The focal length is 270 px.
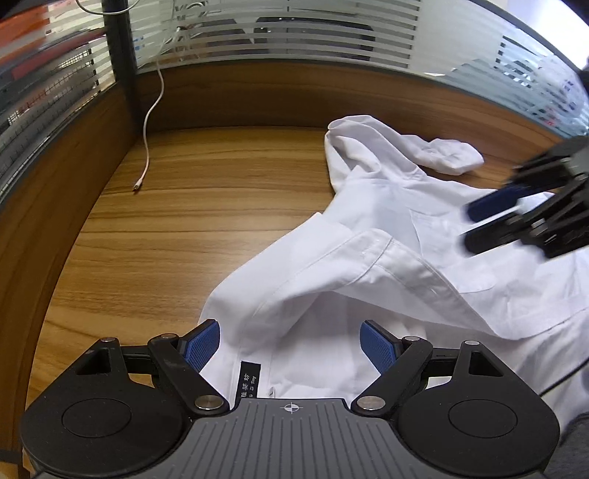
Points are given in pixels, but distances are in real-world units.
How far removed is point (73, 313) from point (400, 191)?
0.446m

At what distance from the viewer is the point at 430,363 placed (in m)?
0.080

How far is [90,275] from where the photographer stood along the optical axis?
0.870ft

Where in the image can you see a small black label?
[250, 380]

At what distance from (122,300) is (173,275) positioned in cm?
6.7

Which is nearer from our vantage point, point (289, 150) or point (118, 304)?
point (118, 304)

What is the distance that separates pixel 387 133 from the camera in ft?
1.173

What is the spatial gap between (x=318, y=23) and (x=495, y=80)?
0.366m

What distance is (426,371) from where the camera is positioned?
0.265 ft

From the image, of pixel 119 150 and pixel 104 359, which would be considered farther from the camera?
pixel 119 150

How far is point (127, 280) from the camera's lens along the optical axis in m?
0.267

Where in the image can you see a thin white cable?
(147,147)

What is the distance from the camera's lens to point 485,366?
69 mm

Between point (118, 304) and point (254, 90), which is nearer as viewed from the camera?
point (118, 304)

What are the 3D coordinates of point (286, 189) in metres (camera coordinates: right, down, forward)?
(-0.011, -0.084, 0.363)

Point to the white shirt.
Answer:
(368, 265)

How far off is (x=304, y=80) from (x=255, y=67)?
3.23 inches

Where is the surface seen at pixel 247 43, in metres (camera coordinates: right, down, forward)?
(-0.077, -0.336, 0.347)

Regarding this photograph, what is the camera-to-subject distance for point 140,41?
0.997 feet

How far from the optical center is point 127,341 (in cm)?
22.6
